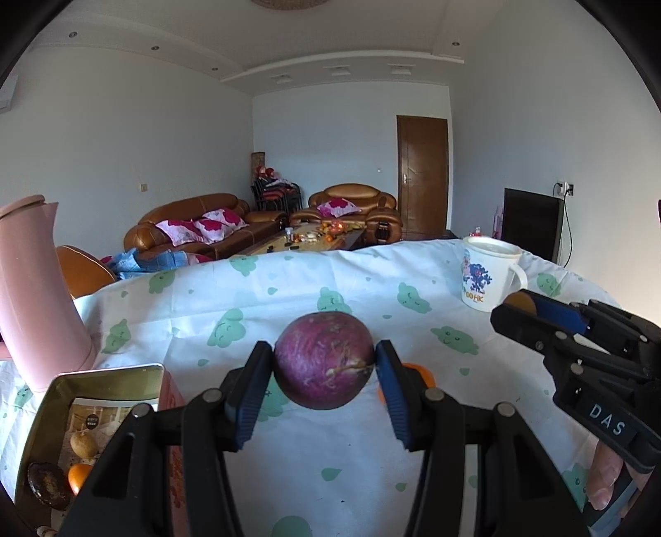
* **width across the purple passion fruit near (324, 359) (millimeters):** 45
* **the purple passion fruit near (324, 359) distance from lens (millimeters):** 98
